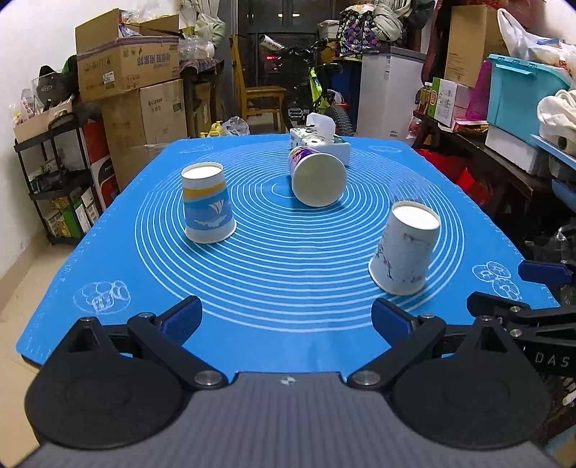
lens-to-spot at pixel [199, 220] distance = 12in
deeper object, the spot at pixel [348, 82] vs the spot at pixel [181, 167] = the spot at pixel [348, 82]
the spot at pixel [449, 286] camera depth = 10in
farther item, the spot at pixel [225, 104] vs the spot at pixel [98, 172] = the spot at pixel [225, 104]
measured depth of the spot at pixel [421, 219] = 9in
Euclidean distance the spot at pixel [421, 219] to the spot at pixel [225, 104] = 88in
